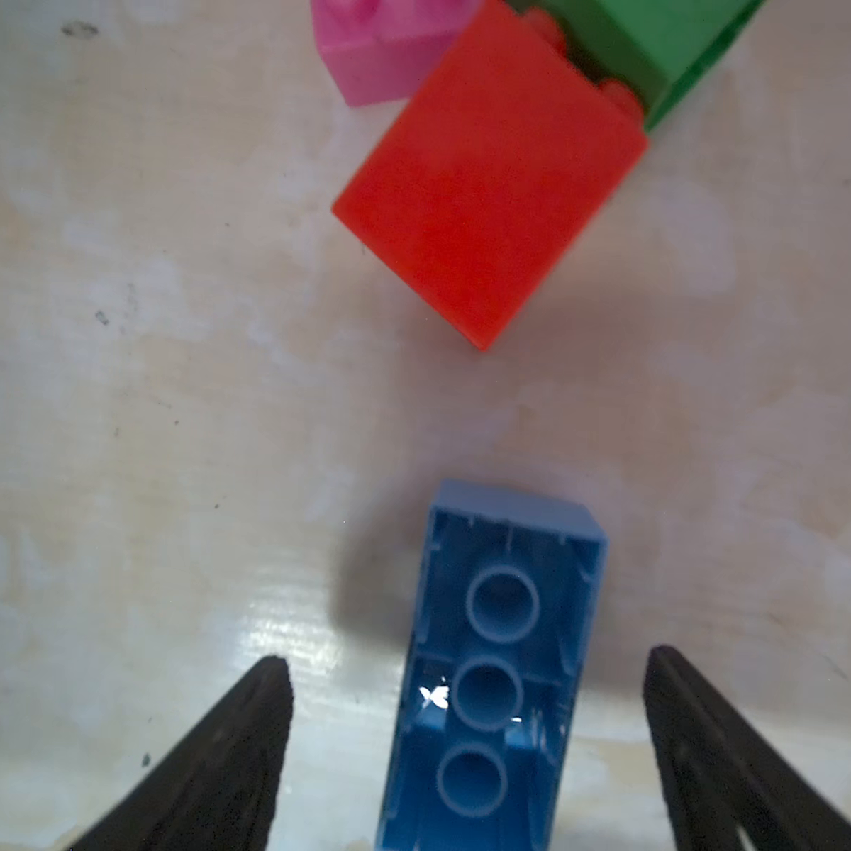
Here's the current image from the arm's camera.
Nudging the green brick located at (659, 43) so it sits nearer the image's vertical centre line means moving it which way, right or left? left
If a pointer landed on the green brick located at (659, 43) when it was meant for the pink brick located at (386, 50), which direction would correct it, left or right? left
